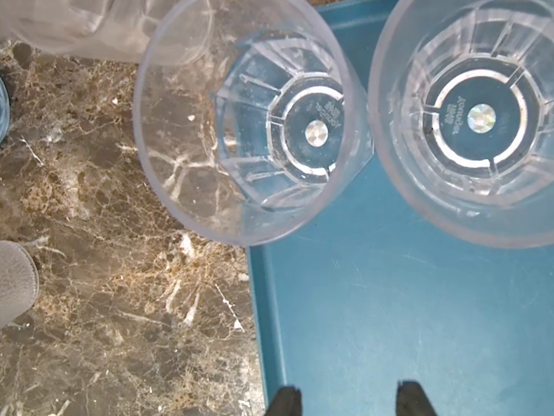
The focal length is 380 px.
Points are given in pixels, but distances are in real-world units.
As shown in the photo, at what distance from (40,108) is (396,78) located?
0.880ft

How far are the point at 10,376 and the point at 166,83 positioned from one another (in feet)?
0.989

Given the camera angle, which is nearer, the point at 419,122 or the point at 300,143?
the point at 419,122

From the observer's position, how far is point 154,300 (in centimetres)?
28.2

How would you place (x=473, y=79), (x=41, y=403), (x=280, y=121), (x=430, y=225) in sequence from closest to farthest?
(x=473, y=79)
(x=430, y=225)
(x=280, y=121)
(x=41, y=403)

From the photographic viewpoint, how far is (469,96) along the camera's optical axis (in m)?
0.173

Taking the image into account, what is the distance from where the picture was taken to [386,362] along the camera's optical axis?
0.216 metres

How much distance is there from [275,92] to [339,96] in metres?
0.035

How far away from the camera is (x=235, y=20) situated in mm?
144

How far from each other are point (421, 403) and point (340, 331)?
14.6 centimetres

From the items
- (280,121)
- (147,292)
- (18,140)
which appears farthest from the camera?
(18,140)

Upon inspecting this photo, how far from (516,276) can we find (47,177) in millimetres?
314

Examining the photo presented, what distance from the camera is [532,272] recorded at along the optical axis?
177mm

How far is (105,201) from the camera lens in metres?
0.285

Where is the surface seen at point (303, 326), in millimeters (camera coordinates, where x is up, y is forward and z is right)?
(-67, 234, 19)

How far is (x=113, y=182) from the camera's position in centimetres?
28.0

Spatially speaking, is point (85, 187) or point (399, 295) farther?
point (85, 187)

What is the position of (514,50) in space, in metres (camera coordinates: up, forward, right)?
(0.068, 0.154, 0.109)

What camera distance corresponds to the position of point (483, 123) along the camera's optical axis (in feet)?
0.565

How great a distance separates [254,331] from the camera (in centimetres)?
25.4

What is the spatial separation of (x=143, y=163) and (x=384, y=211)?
0.122 m

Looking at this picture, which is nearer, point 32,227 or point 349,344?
point 349,344

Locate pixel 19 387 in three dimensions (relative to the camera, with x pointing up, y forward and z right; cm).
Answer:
(-12.9, 34.4, -19.4)
